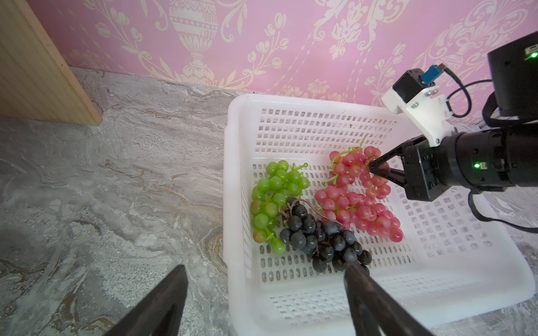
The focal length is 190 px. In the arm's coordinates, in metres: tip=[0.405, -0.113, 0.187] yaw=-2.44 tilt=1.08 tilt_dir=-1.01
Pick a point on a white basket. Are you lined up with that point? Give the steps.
White basket: at (233, 186)
Spot straight below the gripper: (246, 283)
Offset right in the picture ≈ -0.018 m
Offset up in the picture ≈ 0.078 m
Picture right, in the arm's axes = (cos(yaw), sin(yaw)) = (cos(-2.44), sin(-2.44)) = (-0.764, -0.645)
Picture up, in the arm's axes = (-sin(yaw), cos(yaw)) = (0.645, -0.764)
Move = offset right × picture right + offset up × picture up = -0.018 × (-0.764, -0.645) + 0.078 × (0.645, -0.764) = (0.064, -0.048) m
Goal = tip + move = (0.405, -0.113) + (0.064, -0.048) = (0.469, -0.161) m
Length of the move = √(0.064² + (-0.048)²) = 0.080 m
Lined up (within 0.02 m)? 0.080 ≥ 0.02, so no
